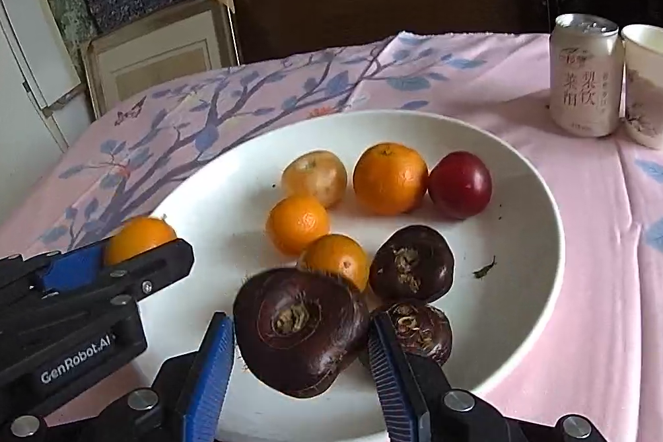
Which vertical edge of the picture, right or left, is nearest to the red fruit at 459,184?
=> Right
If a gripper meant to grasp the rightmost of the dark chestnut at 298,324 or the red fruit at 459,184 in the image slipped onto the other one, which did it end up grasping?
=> The dark chestnut
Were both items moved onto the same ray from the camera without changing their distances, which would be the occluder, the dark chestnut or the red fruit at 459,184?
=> The dark chestnut
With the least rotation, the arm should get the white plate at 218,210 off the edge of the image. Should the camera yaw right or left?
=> Right
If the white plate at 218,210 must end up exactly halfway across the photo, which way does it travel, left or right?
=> Right
